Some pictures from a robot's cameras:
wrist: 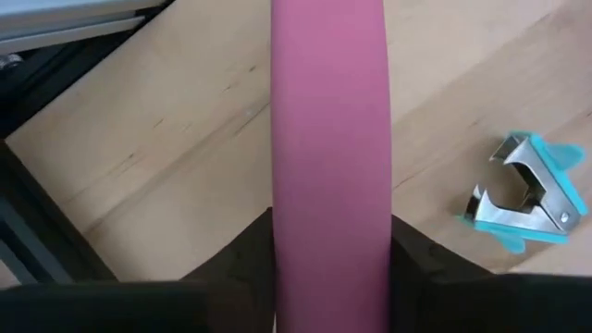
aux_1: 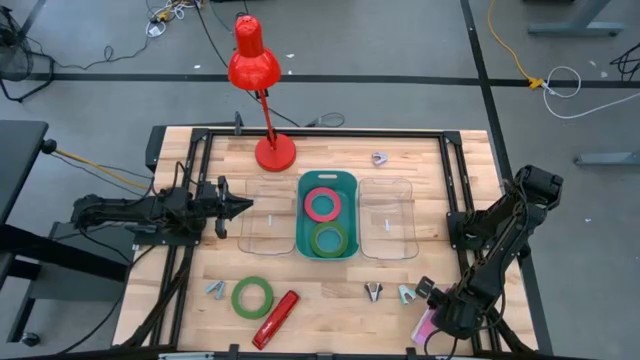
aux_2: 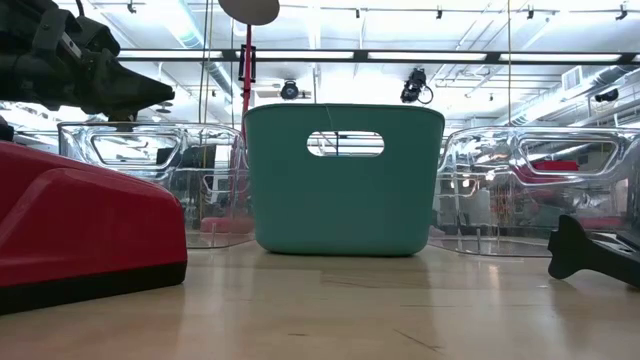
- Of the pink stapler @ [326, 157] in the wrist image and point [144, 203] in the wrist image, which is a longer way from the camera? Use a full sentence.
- Seen from the camera, of the pink stapler @ [326, 157] in the wrist image and point [144, 203] in the wrist image the further one is point [144, 203] in the wrist image.
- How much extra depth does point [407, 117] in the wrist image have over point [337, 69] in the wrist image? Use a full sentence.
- The additional distance from the camera to point [407, 117] in the wrist image, beyond point [337, 69] in the wrist image, is 6.9 cm.
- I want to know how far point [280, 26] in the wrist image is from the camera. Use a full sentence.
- By my estimate, point [280, 26] in the wrist image is 8.1 cm from the camera.
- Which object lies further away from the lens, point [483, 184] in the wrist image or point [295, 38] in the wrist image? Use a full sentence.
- From the camera's viewpoint, the farther of point [483, 184] in the wrist image and point [295, 38] in the wrist image is point [483, 184] in the wrist image.
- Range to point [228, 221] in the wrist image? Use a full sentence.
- The distance between the lens and point [228, 221] in the wrist image is 15.5 cm.
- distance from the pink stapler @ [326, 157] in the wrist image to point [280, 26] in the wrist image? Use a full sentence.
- The direct distance between the pink stapler @ [326, 157] in the wrist image and point [280, 26] in the wrist image works out to 3.8 cm.
